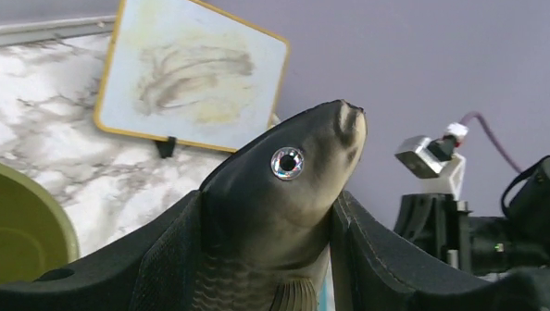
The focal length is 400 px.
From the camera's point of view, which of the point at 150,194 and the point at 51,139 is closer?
the point at 51,139

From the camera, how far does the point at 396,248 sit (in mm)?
88

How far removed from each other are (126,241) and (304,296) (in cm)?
7.0

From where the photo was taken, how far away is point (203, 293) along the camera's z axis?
141mm

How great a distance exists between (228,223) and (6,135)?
0.459 metres

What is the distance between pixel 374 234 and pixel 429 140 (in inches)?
12.67

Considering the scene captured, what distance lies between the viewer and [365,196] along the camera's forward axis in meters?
0.917

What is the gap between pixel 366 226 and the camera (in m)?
0.103

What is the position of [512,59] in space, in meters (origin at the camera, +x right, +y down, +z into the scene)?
(0.418, -0.169, 0.687)

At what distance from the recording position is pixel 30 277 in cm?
32.8

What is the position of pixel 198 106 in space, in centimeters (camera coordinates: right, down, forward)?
(-11.8, -7.5, 62.3)

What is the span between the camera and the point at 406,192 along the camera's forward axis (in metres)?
0.868

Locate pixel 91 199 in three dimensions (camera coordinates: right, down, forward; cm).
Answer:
(-22.9, 5.5, 50.6)

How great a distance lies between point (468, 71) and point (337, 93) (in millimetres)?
261

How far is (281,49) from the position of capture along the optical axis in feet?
2.294

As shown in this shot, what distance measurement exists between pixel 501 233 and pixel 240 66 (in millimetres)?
447

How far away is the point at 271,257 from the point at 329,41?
29.52 inches

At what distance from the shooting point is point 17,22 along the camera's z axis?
0.561 metres

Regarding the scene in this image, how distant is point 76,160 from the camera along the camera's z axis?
518 millimetres

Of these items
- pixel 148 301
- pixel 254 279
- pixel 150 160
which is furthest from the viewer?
pixel 150 160

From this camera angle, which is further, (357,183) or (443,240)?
(357,183)

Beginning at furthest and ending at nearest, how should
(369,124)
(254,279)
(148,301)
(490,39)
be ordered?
(369,124) → (490,39) → (254,279) → (148,301)
